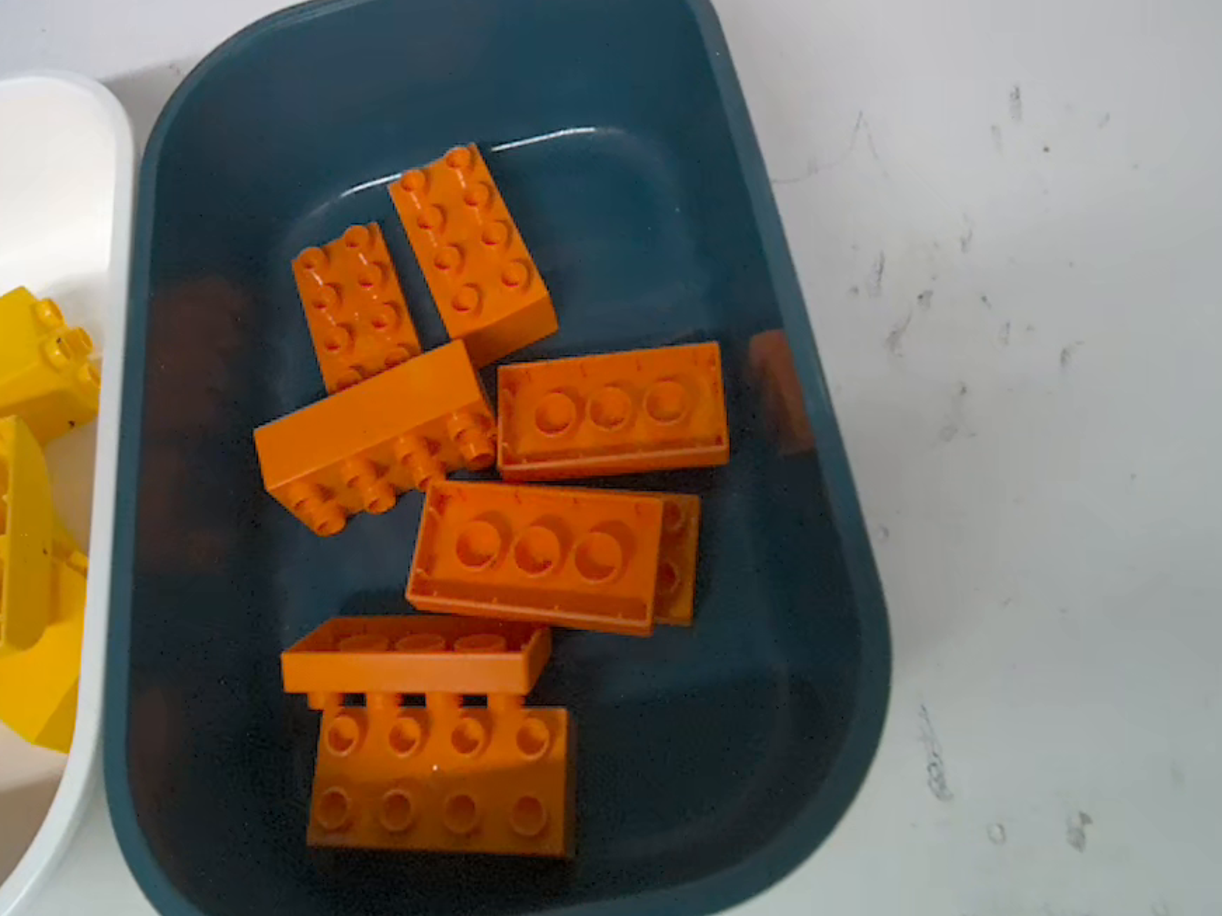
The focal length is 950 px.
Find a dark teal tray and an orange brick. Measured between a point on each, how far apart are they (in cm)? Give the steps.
Dark teal tray: pixel (546, 48), depth ≈ 29.4 cm
Orange brick: pixel (490, 293), depth ≈ 28.2 cm
Gap in the image plane ≈ 7.5 cm
Depth gap = 29.4 - 28.2 = 1.2 cm
Total distance = √(gap in the image plane² + depth gap²) = √(7.5² + 1.2²) = 7.6 cm
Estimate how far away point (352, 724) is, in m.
0.23
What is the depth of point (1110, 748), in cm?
22.3
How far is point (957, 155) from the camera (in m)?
0.29
